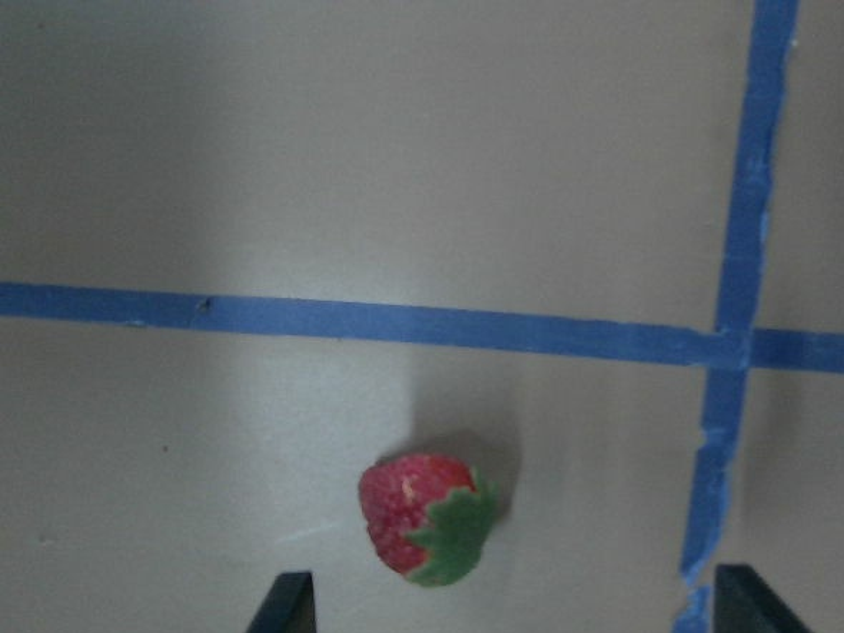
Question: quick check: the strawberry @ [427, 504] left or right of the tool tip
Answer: left

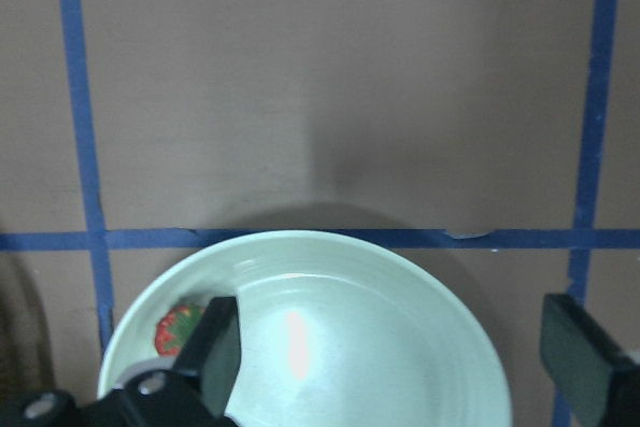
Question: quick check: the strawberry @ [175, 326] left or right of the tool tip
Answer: left

